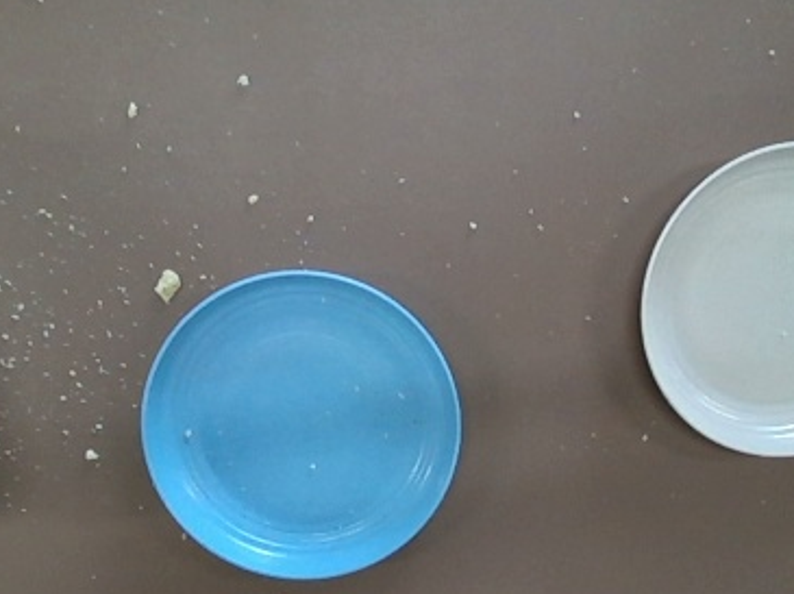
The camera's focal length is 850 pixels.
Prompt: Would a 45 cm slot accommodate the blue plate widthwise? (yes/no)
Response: yes

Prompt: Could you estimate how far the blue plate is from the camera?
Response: Somewhere near 54.1 cm.

